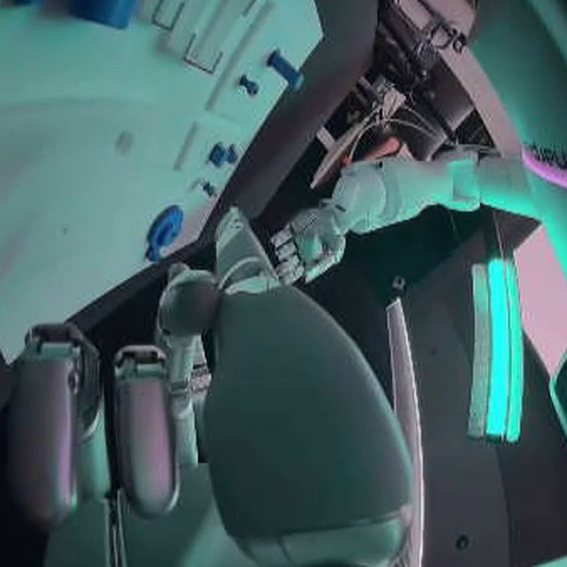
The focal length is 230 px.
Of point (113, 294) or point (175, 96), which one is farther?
point (113, 294)

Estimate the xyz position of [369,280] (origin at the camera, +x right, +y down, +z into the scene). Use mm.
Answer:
(1145, -48, 2945)

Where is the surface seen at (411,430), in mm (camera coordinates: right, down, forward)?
(1164, 943, 1657)

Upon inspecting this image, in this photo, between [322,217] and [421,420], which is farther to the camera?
[421,420]

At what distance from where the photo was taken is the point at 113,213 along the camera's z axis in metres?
0.18

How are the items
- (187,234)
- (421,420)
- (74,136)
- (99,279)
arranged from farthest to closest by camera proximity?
(421,420), (187,234), (99,279), (74,136)

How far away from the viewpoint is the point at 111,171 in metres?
0.15

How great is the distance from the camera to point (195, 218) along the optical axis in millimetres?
386

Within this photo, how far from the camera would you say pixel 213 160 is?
269 mm

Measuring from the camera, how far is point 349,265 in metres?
2.59

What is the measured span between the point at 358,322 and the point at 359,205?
1.78m

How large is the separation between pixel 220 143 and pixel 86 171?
7.11 inches

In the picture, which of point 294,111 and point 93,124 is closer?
point 93,124

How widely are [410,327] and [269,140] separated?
2.60 metres

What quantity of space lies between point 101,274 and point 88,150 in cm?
15.3

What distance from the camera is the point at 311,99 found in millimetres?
448

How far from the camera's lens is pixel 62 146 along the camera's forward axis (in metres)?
0.09

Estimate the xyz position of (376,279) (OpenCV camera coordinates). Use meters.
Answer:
(1.223, -0.068, 2.903)

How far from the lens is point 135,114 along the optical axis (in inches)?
5.38

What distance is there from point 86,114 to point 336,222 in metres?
0.41

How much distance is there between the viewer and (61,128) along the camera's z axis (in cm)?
8.5

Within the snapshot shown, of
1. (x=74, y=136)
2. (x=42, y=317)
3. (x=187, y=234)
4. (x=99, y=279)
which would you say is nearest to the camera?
(x=74, y=136)

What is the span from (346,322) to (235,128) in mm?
1730
